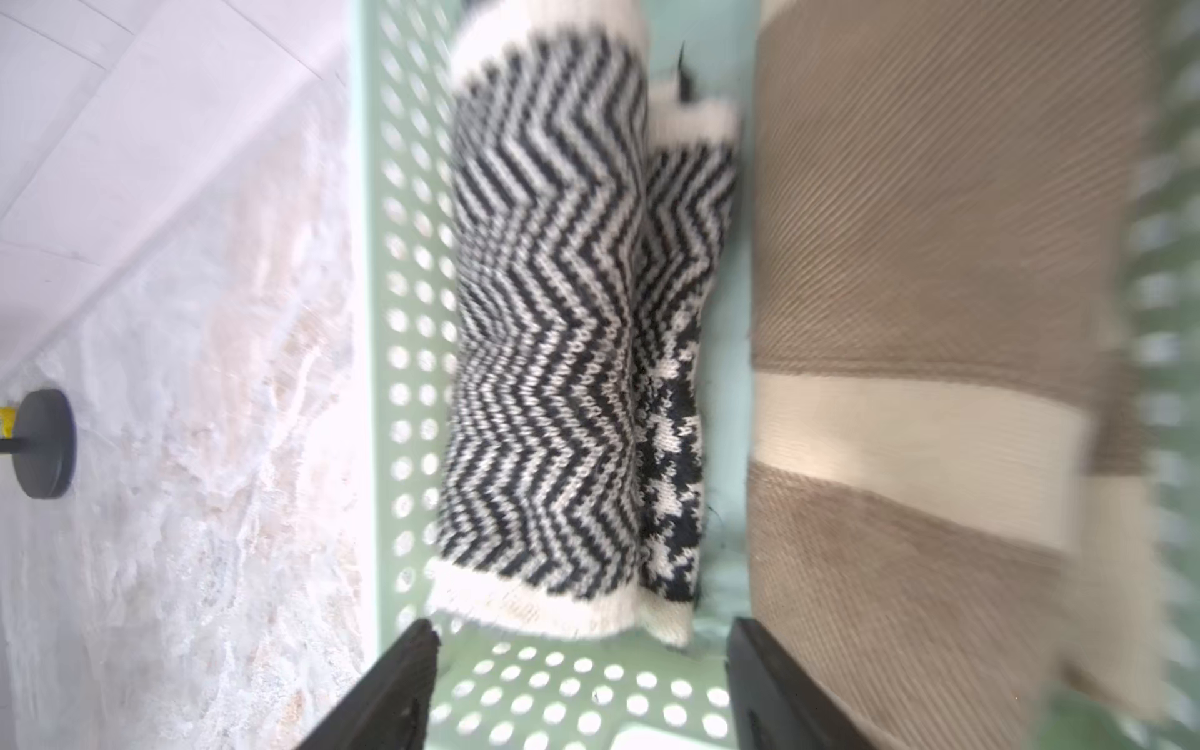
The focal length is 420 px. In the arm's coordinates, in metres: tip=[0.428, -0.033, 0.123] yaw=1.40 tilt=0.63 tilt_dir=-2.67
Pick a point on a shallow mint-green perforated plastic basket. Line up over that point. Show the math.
Shallow mint-green perforated plastic basket: at (531, 694)
Going straight down, the gripper lands at: (679, 518)
Error right in the picture ≈ -0.056 m
Error up in the picture ≈ -0.069 m
Picture right, in the arm's axes = (cos(yaw), sin(yaw)) = (cos(1.40), sin(1.40)) = (0.170, 0.985)
Picture up, in the arm's axes = (-sin(yaw), cos(yaw)) = (-0.985, 0.170)
Move = error right × picture right + error up × picture up = -0.056 × (0.170, 0.985) + (-0.069) × (-0.985, 0.170) = (0.058, -0.067) m
Goal = tip + move = (0.428, -0.033) + (0.058, -0.067) = (0.486, -0.100) m
Length of the move = √(0.058² + (-0.067)²) = 0.089 m
Lined up before moving (within 0.02 m)? 0.089 ≥ 0.02, so no
